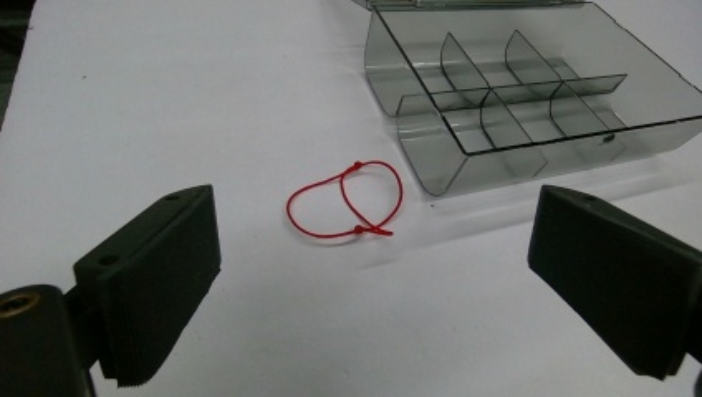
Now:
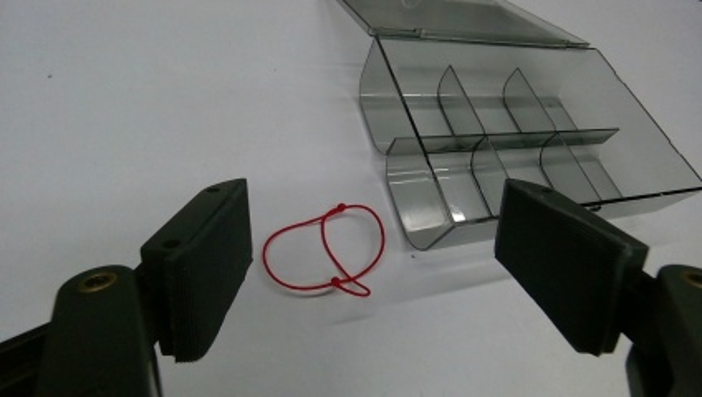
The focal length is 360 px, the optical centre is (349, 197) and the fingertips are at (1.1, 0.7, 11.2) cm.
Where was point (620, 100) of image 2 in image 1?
[623, 46]
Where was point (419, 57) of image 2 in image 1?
[418, 28]
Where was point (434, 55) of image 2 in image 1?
[432, 24]
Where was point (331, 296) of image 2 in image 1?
[356, 244]
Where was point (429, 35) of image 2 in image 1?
[425, 3]
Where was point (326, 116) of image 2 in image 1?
[336, 91]
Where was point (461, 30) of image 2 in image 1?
out of view
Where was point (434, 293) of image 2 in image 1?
[457, 237]
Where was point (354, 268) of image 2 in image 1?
[376, 218]
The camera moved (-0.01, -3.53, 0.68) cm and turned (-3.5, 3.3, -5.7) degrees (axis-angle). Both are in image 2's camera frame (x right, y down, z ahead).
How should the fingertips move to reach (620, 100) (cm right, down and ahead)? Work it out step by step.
Same point in image 1: (623, 46)
Lens distortion: small
With the camera's turn undone = (623, 46) rotated by (3.5, -3.3, 5.7) degrees = (612, 53)
Shift in y = 53 - 100 = -47 px
Pixels from centre = 53 - 197 = -144 px
Depth = (focal length * move down - pixels from centre * move ahead) / shift = (360 * (-3.53) - (-144) * 0.68) / (-47) = (-1270.8 - (-97.92)) / (-47) = -1172.88 / (-47) = 25.0 cm
Right of the camera: about 19.1 cm
Down from the camera: about -6.9 cm
Offset = (right, down, depth) - fingertips = (19.1, -6.9, 25.0) - (1.1, 0.7, 11.2) = (18.0, -7.6, 13.8) cm
Between the fingers? no
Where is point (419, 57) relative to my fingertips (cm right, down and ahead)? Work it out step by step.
Same point in image 1: (418, 28)
Lens distortion: small
With the camera's turn undone = (418, 28) rotated by (3.5, -3.3, 5.7) degrees = (416, 9)
Shift in y = 9 - 57 = -48 px
Pixels from centre = 9 - 197 = -188 px
Depth = (focal length * move down - pixels from centre * move ahead) / shift = (360 * (-3.53) - (-188) * 0.68) / (-48) = (-1270.8 - (-127.84)) / (-48) = -1142.96 / (-48) = 23.8 cm
Right of the camera: about 4.7 cm
Down from the camera: about -9.4 cm
Offset = (right, down, depth) - fingertips = (4.7, -9.4, 23.8) - (1.1, 0.7, 11.2) = (3.6, -10.1, 12.6) cm
Between the fingers? no
